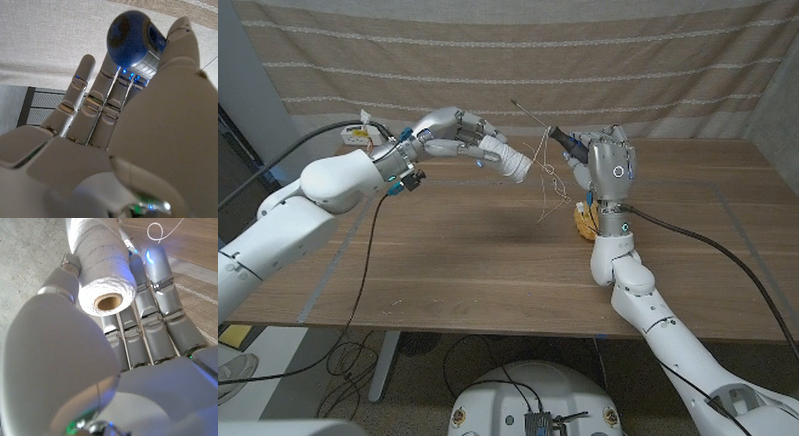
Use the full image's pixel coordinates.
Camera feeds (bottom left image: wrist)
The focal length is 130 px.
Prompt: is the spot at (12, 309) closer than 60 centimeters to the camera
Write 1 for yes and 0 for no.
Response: 0

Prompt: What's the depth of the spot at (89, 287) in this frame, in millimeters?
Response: about 104 millimeters

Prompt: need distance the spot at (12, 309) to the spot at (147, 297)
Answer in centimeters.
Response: about 103.1 centimeters

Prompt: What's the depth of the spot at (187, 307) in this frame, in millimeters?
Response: about 587 millimeters

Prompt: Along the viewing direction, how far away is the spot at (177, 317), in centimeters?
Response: about 10.4 centimeters

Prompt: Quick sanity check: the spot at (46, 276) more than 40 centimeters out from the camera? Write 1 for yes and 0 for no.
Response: 1

